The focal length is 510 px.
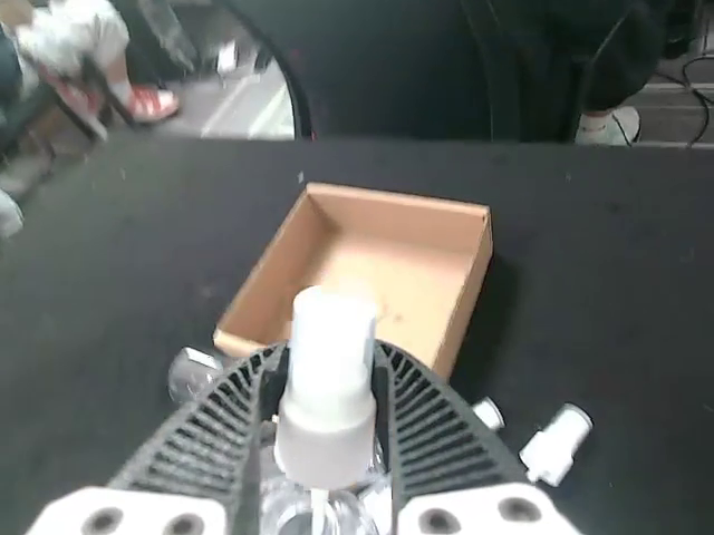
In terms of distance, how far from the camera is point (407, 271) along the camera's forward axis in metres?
0.384

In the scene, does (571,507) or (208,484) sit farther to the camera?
(571,507)

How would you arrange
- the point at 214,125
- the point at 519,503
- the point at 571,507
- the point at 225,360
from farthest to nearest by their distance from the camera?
the point at 214,125 > the point at 225,360 > the point at 571,507 > the point at 519,503

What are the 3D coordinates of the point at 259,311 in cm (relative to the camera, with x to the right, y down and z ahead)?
(-6.8, 3.6, 38.1)

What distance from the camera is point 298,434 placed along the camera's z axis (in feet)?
0.383

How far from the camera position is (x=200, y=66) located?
193.8cm

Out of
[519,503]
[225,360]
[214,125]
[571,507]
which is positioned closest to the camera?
[519,503]

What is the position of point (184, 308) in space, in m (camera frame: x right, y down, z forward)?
(-0.139, 0.038, 0.426)

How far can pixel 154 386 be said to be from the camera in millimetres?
390

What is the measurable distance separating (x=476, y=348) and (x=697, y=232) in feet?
0.538

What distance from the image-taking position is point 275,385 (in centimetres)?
11.6

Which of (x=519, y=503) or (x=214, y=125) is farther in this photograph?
(x=214, y=125)

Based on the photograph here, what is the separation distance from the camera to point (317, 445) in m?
0.116

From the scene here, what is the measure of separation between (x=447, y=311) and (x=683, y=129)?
0.983 meters

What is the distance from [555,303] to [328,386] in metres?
0.264

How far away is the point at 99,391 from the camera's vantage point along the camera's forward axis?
0.403 m

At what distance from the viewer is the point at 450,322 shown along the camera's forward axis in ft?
0.996

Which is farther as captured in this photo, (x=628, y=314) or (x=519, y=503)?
(x=628, y=314)

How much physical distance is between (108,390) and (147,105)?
5.441 ft

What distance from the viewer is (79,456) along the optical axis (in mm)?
376

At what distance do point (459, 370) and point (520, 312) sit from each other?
57 mm

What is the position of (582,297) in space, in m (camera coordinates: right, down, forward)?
(0.153, 0.022, 0.333)

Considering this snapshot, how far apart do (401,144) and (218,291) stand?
20.8cm
